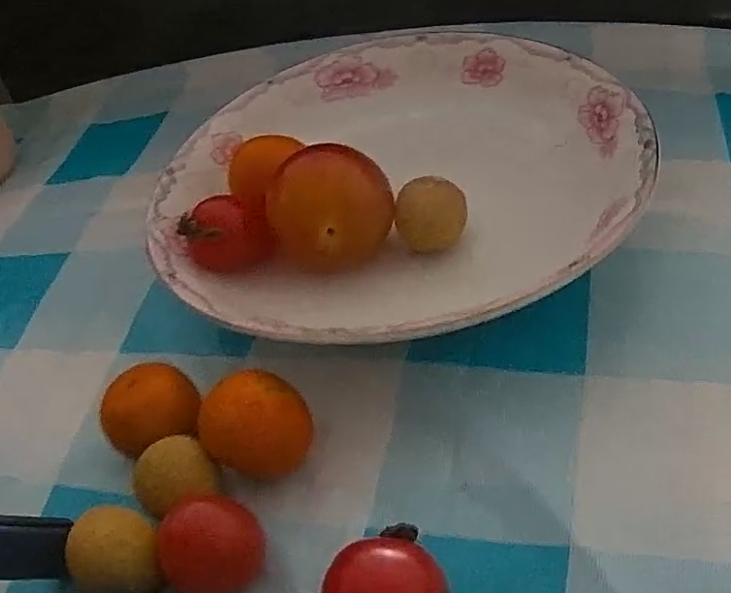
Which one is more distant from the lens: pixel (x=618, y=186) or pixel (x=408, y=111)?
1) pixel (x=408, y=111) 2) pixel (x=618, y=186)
1)
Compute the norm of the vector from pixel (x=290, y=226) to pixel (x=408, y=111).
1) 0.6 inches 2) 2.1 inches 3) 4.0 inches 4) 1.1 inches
3)
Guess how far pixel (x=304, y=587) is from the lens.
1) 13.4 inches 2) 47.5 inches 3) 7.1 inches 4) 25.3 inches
3)
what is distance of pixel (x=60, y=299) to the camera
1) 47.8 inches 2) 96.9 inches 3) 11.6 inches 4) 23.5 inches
3)
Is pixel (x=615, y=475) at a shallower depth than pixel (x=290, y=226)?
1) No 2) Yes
2)
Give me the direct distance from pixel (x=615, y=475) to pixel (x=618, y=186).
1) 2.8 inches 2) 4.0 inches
2)
